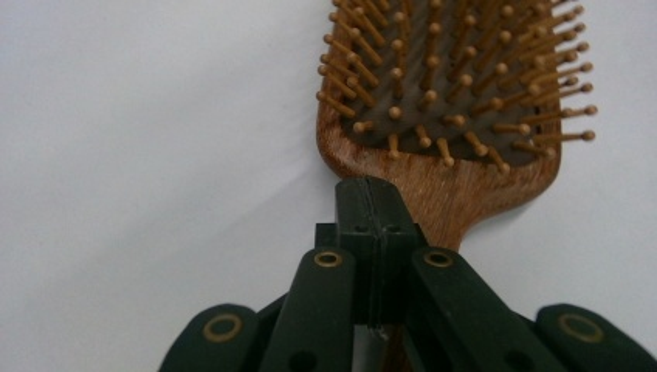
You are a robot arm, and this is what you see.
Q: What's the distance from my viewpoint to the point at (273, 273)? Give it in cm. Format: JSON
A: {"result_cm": 11}
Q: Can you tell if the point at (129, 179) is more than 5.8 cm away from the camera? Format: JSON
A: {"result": true}
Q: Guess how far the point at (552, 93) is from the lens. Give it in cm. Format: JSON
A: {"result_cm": 9}
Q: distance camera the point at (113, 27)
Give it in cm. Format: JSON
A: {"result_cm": 15}
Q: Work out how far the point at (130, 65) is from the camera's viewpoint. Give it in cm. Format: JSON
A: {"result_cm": 14}
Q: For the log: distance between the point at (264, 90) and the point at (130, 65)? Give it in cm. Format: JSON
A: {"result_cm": 6}
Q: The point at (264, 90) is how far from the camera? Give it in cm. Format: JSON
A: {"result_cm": 14}
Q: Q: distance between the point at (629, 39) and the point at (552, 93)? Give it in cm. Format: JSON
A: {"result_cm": 9}
